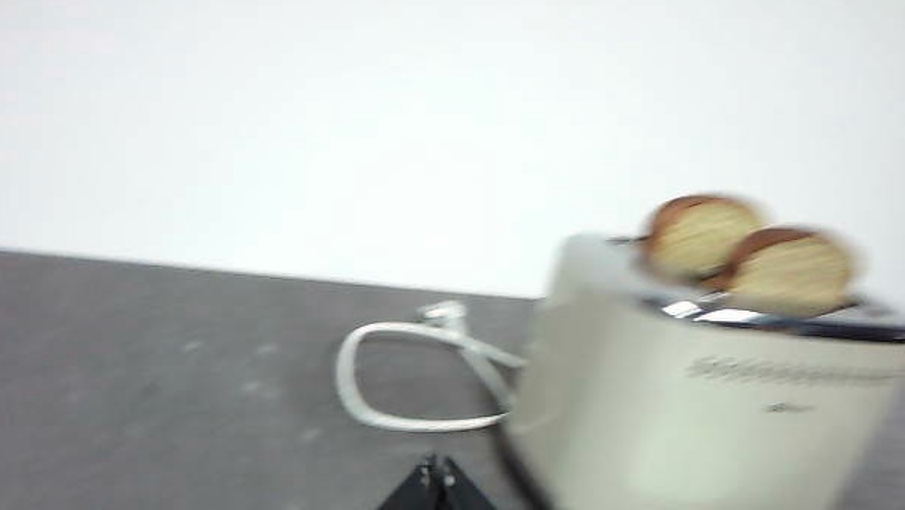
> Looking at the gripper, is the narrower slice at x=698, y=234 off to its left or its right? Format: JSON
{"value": "right"}
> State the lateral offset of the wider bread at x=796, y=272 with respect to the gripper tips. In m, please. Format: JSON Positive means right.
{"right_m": 0.225}
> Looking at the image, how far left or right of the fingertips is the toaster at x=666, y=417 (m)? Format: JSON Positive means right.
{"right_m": 0.140}
